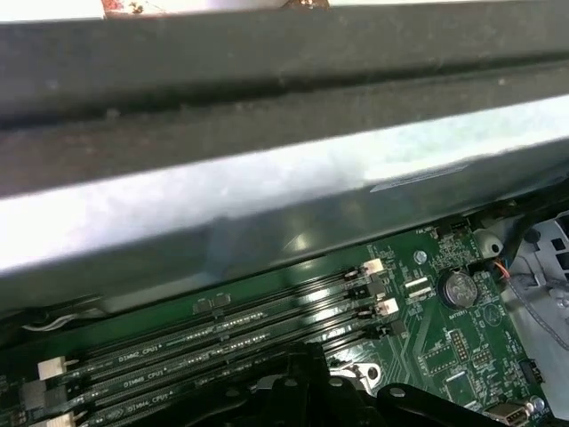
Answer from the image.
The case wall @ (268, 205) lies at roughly 2.9cm from the camera.
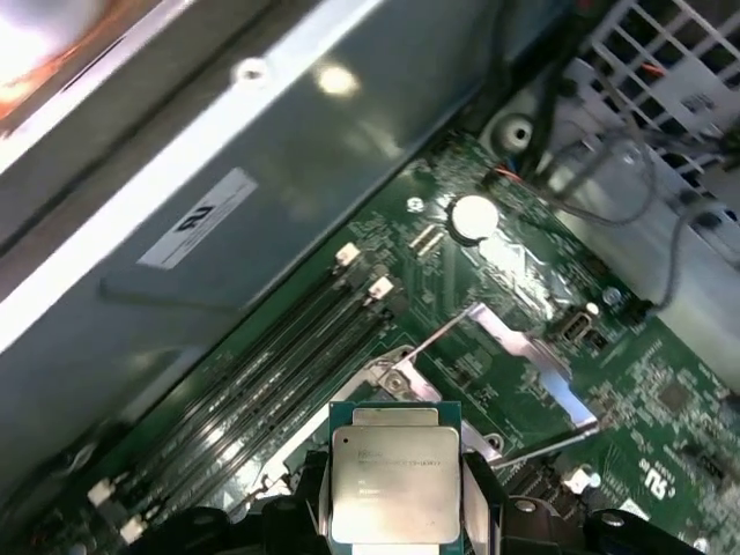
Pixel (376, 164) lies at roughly 18.6cm from the camera.
